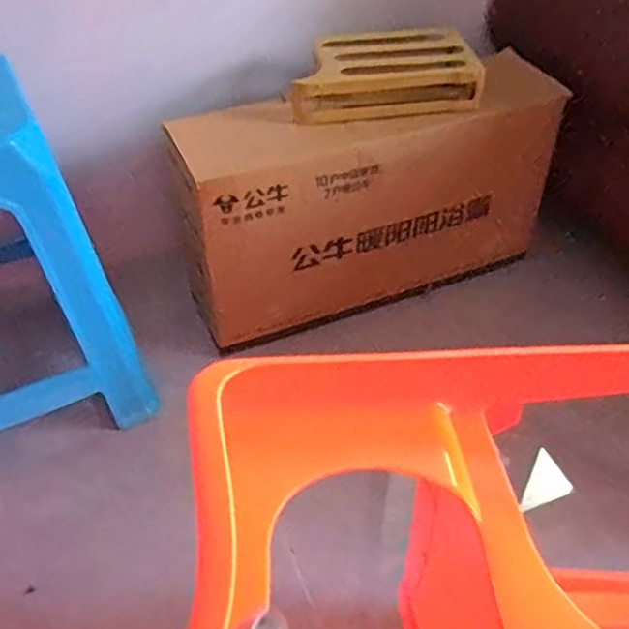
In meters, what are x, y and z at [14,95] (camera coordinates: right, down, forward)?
(-0.345, -0.252, 0.775)

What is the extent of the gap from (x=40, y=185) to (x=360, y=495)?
546mm

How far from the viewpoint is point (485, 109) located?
3.436 feet

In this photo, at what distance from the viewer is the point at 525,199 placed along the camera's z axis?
119.3cm

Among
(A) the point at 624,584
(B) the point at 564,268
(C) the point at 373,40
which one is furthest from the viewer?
(B) the point at 564,268

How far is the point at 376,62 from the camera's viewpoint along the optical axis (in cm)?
104.1

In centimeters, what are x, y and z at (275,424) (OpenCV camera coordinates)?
(-2.8, 7.9, 48.2)

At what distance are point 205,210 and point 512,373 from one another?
0.562 meters

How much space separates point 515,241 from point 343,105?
0.438 metres

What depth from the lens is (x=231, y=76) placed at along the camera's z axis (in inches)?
50.30

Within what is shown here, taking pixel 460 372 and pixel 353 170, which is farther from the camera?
pixel 353 170

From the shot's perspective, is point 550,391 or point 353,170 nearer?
point 550,391

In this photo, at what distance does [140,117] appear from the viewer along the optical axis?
1.403 metres

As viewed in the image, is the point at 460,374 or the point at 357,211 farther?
the point at 357,211

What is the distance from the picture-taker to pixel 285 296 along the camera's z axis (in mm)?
1075

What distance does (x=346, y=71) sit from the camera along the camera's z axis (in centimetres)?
102.5

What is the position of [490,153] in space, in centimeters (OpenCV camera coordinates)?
(28.6, -26.2, 109.4)

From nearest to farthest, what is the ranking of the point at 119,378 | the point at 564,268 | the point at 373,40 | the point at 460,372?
the point at 460,372
the point at 119,378
the point at 373,40
the point at 564,268

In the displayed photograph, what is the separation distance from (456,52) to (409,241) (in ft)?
0.989

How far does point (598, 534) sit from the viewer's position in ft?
3.568

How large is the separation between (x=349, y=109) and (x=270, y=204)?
198mm

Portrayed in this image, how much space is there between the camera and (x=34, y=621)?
0.826 metres

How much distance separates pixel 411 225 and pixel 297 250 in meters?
0.206
